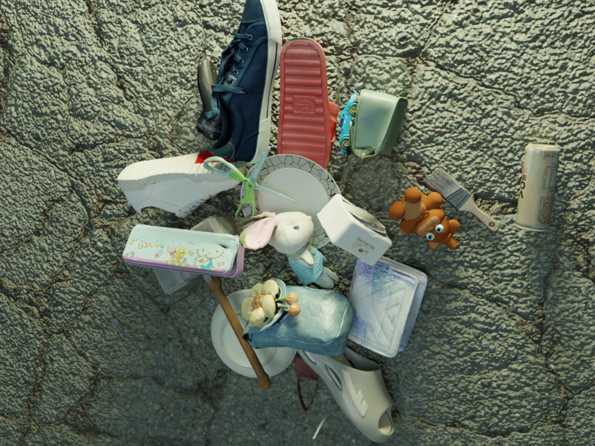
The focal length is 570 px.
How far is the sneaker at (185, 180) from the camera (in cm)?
104.7
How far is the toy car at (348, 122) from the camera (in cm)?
96.5
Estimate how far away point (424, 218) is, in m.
0.929
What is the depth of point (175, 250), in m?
0.953
